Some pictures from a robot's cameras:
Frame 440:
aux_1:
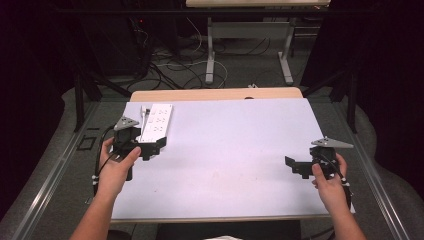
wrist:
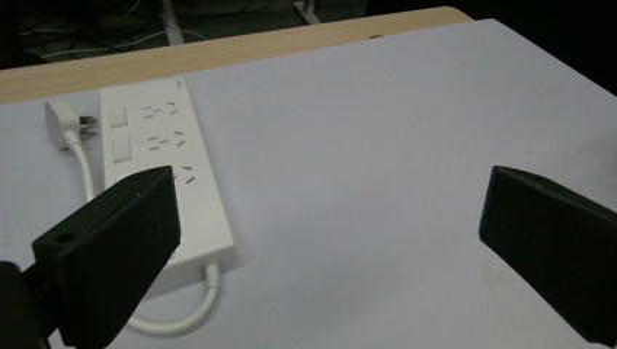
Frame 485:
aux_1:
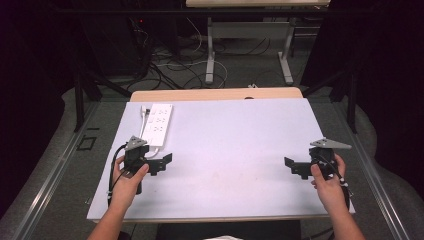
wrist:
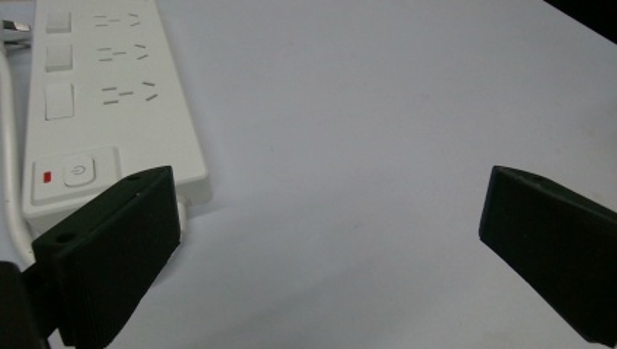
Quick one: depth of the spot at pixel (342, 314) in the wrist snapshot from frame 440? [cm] About 23.4cm.
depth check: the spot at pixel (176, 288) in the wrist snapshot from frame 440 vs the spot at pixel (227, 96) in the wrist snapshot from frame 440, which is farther The spot at pixel (227, 96) in the wrist snapshot from frame 440.
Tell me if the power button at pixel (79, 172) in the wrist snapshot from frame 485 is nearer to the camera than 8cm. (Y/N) N.
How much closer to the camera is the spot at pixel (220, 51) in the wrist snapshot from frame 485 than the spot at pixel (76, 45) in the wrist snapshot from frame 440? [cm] 109.4cm.
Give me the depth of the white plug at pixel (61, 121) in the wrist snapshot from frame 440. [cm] About 27.6cm.
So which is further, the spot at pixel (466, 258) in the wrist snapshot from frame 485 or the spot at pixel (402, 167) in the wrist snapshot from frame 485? The spot at pixel (402, 167) in the wrist snapshot from frame 485.
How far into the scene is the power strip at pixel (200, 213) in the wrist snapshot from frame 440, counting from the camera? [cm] About 24.7cm.
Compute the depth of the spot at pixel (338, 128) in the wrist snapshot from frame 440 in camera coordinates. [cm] About 35.4cm.
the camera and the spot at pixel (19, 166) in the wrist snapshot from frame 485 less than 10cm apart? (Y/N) N.
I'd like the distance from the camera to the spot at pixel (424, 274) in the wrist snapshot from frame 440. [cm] About 25.8cm.
